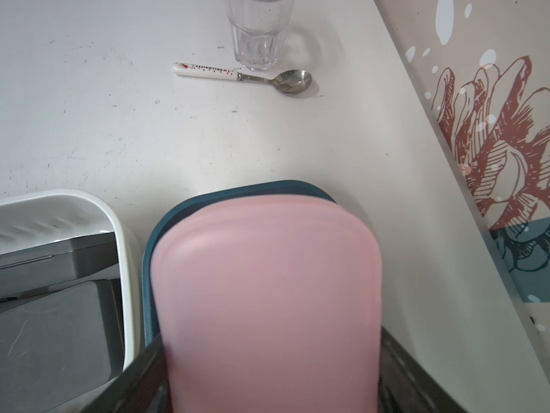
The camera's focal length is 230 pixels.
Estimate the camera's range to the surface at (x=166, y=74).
28.8 cm or so.
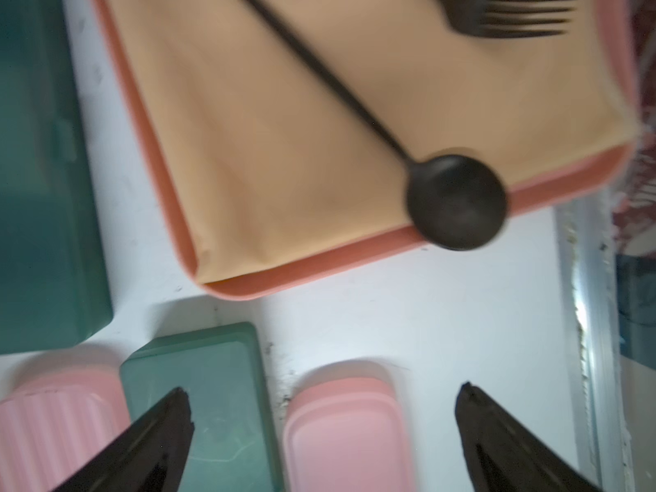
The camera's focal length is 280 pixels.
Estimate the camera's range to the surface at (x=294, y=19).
14.7 cm or so.
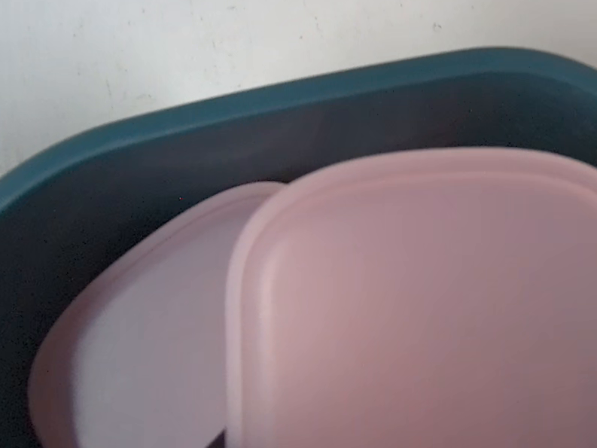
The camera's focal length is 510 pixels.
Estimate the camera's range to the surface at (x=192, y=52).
18.3 cm or so.
